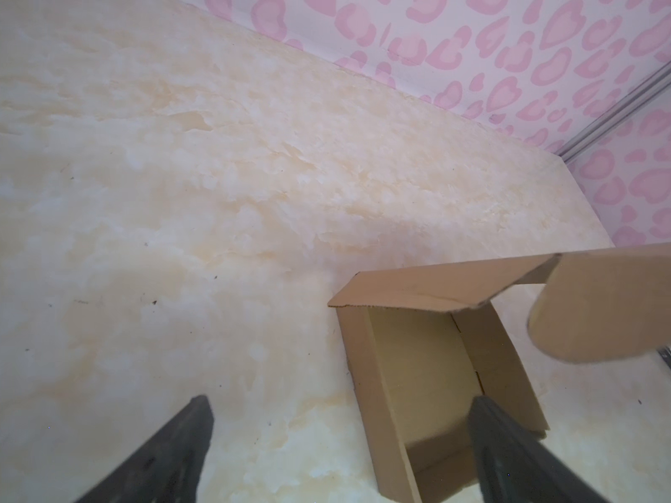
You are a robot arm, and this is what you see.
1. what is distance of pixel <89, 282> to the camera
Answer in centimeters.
21.0 cm
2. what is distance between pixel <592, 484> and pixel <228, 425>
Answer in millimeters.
387 mm
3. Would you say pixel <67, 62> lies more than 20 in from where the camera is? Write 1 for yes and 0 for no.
0
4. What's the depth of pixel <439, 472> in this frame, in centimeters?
23.3 cm
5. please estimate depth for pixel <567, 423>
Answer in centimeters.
32.5 cm
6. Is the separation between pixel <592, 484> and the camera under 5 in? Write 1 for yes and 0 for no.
0
